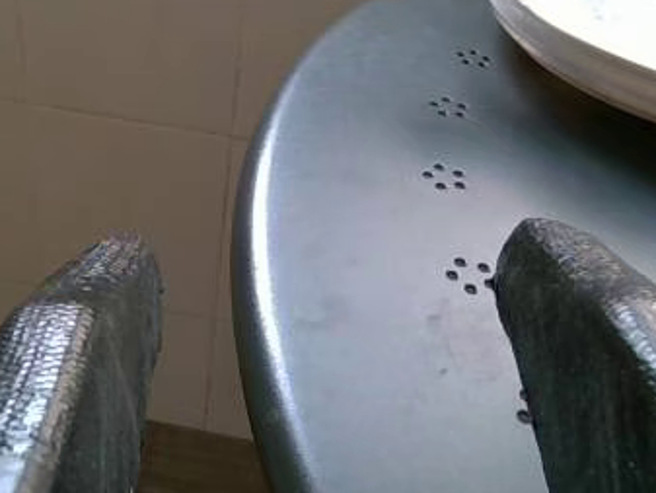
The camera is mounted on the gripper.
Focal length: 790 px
### Roughly how far is point column 361, row 37 from point column 396, row 41 in the actual scene?
The segment joining point column 361, row 37 and point column 396, row 41 has a length of 0.7 inches.

### Does the gap between the lens and point column 396, row 41 exceed 30 inches? (yes/no)
No

### Give me the depth of point column 43, row 359.
The range from the camera to point column 43, row 359 is 2.6 inches.

### Next, the distance between point column 534, row 404 and point column 43, row 359.
Point column 534, row 404 and point column 43, row 359 are 2.2 inches apart.

